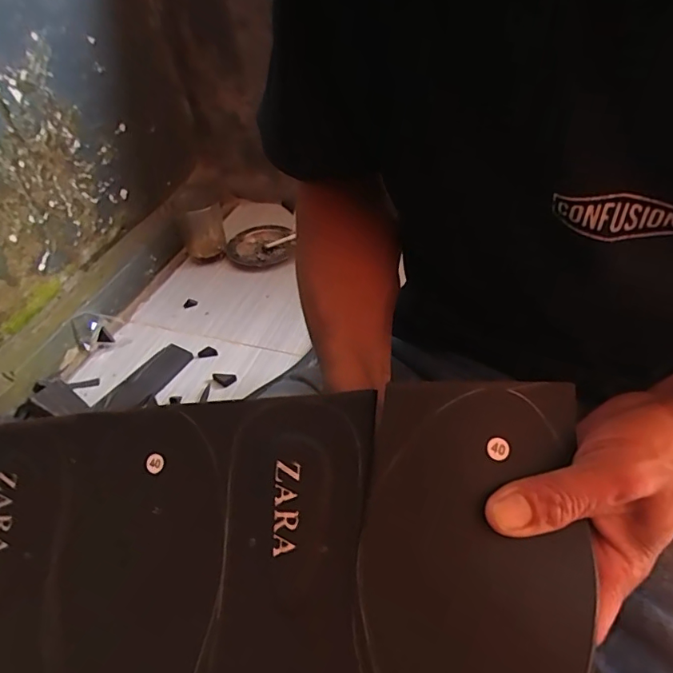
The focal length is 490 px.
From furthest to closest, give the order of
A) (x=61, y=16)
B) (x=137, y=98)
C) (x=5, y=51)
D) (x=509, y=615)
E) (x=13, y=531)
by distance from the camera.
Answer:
(x=137, y=98), (x=61, y=16), (x=5, y=51), (x=13, y=531), (x=509, y=615)

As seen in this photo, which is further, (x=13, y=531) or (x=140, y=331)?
(x=140, y=331)

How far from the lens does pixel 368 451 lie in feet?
0.796

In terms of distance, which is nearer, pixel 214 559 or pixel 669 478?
pixel 669 478

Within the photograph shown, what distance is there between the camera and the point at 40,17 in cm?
57.6

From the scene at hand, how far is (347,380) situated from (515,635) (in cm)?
15.3

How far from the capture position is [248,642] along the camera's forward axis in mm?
234

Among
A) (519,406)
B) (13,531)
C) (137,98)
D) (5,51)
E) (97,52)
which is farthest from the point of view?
(137,98)

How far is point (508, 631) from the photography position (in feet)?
0.667

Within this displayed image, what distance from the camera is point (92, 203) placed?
27.38 inches

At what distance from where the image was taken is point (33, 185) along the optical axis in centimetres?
60.2

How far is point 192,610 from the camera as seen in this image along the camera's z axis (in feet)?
0.802

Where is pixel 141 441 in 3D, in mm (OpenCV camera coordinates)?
(-107, 58, 270)

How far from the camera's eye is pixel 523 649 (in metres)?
0.200

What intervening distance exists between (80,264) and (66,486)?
49.8 centimetres

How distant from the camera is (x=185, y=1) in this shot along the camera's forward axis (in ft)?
2.373

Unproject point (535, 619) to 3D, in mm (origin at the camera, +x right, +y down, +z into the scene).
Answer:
(82, 117, 203)

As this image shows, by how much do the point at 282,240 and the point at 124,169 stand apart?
0.260m

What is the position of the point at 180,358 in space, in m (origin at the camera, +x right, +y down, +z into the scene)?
(-0.199, 0.028, 0.624)

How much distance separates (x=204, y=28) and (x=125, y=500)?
73.5cm

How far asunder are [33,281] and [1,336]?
0.078 meters

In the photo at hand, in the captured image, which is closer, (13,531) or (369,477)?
(369,477)

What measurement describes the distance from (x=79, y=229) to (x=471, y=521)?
0.665 metres
